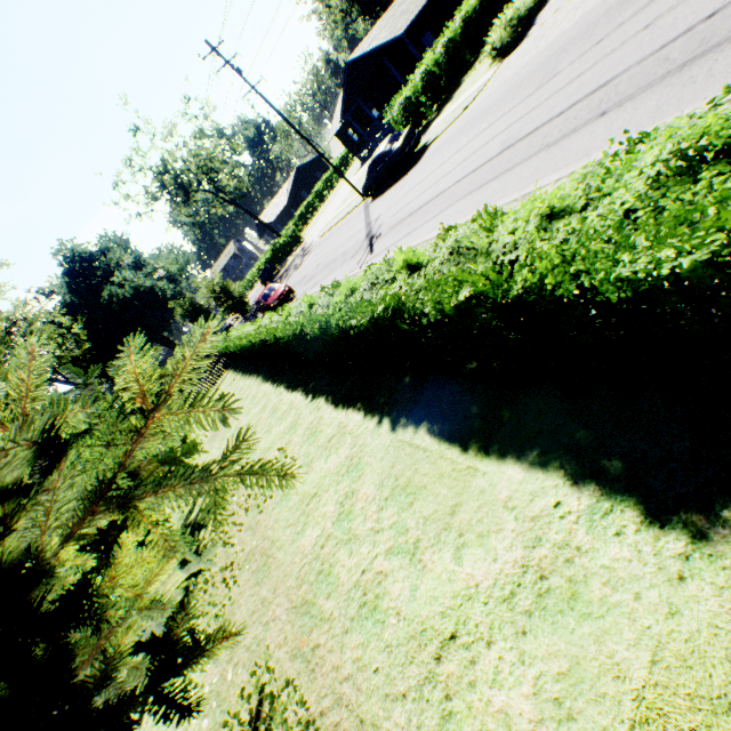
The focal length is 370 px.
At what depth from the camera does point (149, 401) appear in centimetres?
261

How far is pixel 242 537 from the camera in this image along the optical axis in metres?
8.48

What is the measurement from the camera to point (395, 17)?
94.8ft

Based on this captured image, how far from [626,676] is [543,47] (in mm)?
17267

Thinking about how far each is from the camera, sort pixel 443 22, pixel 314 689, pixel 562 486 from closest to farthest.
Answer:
pixel 562 486 → pixel 314 689 → pixel 443 22

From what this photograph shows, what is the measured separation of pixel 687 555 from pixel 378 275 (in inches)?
184

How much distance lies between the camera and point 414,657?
12.0ft

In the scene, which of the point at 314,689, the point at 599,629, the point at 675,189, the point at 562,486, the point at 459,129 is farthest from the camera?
the point at 459,129

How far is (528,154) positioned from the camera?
856 cm

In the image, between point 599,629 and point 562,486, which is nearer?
point 599,629

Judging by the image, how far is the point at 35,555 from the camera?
2.32 metres

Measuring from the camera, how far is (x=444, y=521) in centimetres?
433

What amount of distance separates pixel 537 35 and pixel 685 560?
18.7 m

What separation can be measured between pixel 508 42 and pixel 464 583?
851 inches

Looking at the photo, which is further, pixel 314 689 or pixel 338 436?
pixel 338 436

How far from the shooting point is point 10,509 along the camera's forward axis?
7.12 feet

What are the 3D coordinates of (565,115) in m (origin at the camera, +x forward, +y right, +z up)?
(8.19, 4.49, 5.59)

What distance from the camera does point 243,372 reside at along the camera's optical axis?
72.6 ft

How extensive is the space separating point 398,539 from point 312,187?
70938 mm

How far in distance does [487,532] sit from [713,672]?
183 centimetres

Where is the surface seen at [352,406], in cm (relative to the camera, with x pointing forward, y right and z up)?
(803, -29, -89)

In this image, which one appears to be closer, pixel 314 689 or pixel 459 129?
pixel 314 689

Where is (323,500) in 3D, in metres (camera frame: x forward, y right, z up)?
(6.68, -0.76, -2.47)
